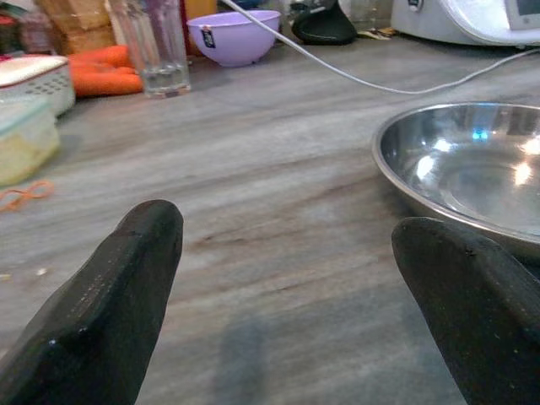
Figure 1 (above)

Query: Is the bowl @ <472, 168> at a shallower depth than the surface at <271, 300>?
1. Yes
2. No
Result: 2.
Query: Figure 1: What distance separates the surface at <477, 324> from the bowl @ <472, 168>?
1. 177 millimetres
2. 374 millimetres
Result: 1.
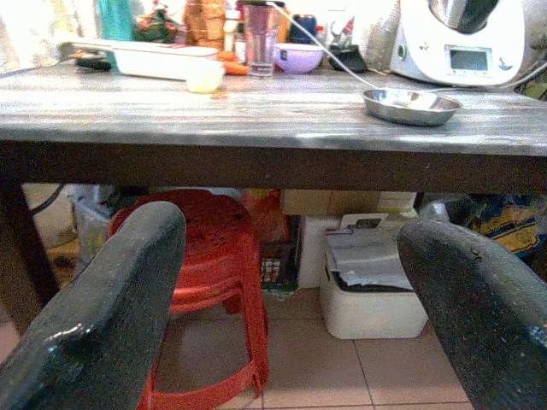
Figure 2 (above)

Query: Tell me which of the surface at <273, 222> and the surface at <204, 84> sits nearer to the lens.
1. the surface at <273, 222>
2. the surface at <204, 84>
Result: 2.
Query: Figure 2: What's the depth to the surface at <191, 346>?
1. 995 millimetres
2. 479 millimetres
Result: 1.
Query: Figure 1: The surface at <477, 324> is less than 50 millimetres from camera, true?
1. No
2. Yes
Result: 1.
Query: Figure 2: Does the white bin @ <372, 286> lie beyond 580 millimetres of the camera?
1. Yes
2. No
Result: 1.
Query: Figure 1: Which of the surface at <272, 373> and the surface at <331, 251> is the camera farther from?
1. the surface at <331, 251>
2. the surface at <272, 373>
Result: 1.
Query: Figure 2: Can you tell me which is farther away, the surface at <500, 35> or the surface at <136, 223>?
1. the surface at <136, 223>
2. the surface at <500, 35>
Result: 2.
